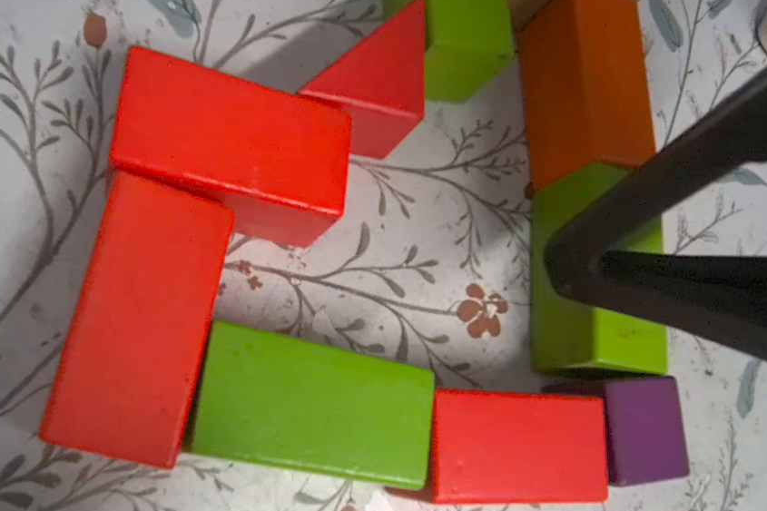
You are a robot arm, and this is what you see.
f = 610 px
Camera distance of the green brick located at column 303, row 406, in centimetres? 14.6 cm
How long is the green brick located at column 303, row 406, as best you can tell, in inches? 2.4 in
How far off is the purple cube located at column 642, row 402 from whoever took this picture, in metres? 0.186 m
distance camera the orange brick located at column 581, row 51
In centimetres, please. 20.1 cm
